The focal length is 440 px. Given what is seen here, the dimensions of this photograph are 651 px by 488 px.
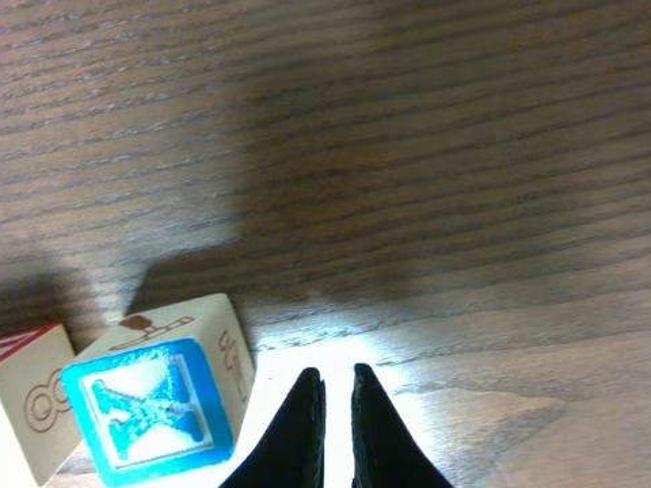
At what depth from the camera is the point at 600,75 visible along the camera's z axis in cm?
10.8

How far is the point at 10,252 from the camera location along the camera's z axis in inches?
4.54

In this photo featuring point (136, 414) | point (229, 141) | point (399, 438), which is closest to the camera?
point (399, 438)

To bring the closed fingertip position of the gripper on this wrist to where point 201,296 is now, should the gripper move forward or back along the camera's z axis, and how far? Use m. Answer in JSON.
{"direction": "forward", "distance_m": 0.023}

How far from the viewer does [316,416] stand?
0.072m

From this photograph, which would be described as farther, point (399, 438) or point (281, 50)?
point (281, 50)

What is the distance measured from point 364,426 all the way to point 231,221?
6.6cm

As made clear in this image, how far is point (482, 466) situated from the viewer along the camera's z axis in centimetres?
12.9

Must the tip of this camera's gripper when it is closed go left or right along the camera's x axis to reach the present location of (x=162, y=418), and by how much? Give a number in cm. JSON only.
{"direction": "left", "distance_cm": 3.4}

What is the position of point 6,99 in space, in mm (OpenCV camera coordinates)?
(-79, -36, 108)

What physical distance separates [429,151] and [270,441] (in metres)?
0.079

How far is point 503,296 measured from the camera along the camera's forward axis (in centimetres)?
11.9

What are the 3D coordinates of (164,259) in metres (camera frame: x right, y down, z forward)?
(-0.042, 0.004, 0.116)

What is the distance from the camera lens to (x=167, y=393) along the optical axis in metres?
0.090

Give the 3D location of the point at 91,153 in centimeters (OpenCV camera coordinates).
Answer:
(-5.9, -2.3, 11.1)

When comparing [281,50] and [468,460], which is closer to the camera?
[281,50]

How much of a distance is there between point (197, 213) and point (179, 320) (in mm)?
28

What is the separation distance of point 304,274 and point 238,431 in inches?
1.63

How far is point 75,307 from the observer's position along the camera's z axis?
11.8 cm

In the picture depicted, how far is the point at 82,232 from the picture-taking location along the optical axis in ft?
0.376

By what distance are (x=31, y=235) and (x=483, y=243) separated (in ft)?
0.388

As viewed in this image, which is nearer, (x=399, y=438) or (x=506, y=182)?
(x=399, y=438)

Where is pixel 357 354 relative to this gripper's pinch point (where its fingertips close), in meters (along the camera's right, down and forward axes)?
(0.008, -0.004, 0.027)

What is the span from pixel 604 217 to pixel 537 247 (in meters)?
0.019

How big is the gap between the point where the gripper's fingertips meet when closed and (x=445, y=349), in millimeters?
42

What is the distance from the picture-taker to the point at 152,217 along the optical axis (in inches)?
4.49

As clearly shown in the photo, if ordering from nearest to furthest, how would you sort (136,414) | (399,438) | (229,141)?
(399,438) < (136,414) < (229,141)
